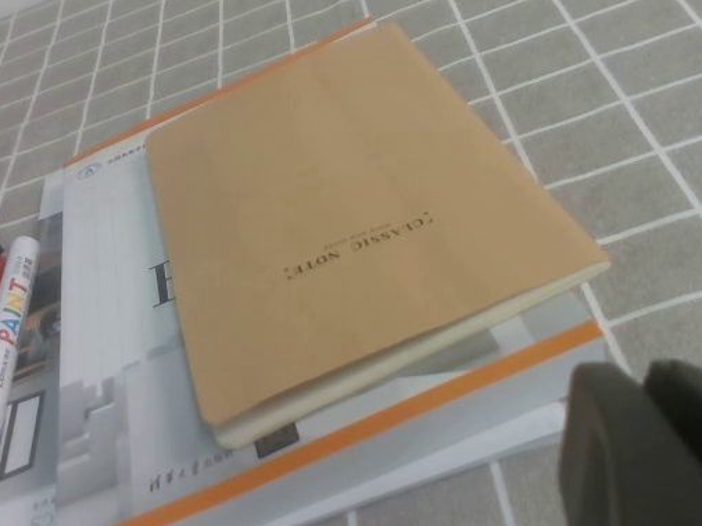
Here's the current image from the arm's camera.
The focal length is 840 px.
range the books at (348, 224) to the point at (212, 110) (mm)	148
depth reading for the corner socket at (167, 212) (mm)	not in this picture
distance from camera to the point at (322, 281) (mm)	306
